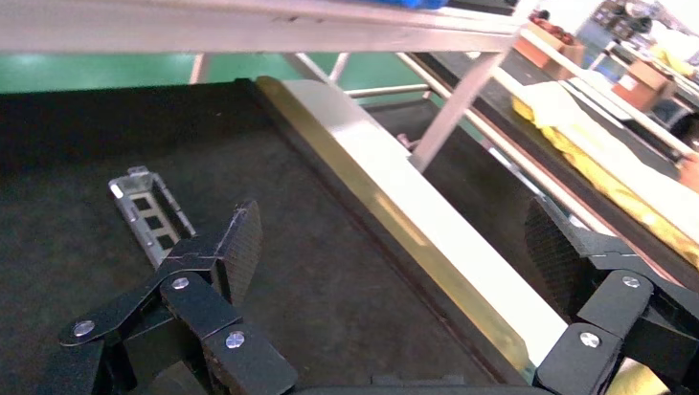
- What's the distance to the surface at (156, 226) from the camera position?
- Maybe 13.4 inches.
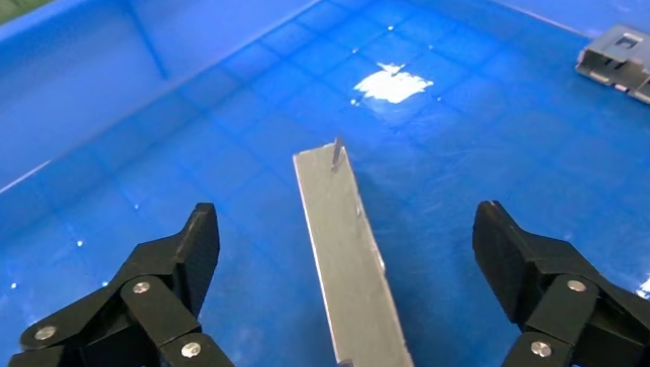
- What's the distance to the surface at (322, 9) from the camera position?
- Maybe 13.0 inches.
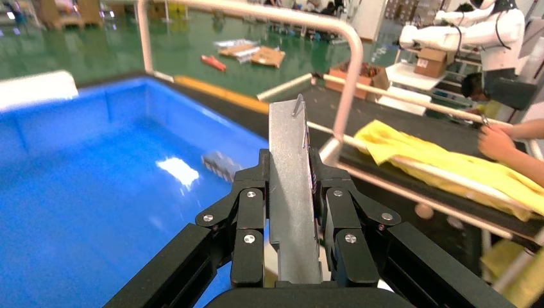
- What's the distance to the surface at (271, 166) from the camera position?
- Maybe 6.1 inches.
